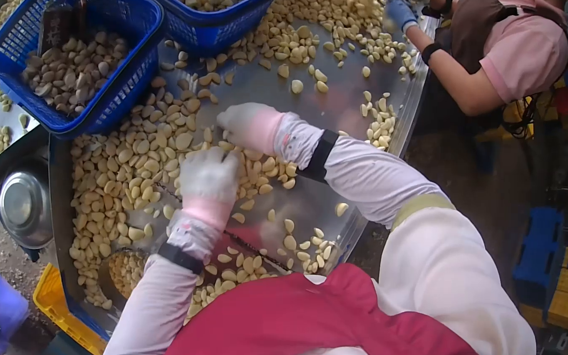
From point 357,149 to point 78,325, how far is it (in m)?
0.848

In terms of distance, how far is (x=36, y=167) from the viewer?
1.107ft

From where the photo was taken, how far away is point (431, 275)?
0.689ft

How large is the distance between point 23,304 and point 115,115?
134.8cm

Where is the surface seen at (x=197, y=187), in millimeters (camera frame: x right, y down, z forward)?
(-123, 13, 348)

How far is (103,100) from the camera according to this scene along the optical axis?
0.248 meters

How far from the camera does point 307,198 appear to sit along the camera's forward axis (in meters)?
0.627

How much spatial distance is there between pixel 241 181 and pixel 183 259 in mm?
183

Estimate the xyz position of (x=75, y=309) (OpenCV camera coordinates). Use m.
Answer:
(-0.382, 0.248, 0.313)

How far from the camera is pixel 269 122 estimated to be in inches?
14.70

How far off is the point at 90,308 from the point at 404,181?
58.8 centimetres

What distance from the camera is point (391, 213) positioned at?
12.61 inches

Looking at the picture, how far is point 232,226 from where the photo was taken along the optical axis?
1.858 ft

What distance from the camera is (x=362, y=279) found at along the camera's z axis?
9.15 inches

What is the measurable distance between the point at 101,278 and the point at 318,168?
0.490 m

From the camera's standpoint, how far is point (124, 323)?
0.749 feet

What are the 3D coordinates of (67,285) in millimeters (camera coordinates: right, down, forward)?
(-391, 197, 312)

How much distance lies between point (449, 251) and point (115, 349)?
38.6 cm
